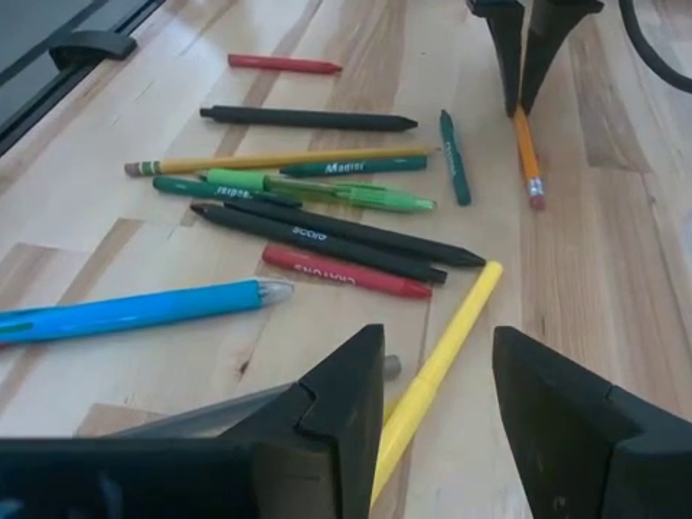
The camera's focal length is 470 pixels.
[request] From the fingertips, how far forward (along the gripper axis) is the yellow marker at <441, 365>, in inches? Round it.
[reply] ~3 in
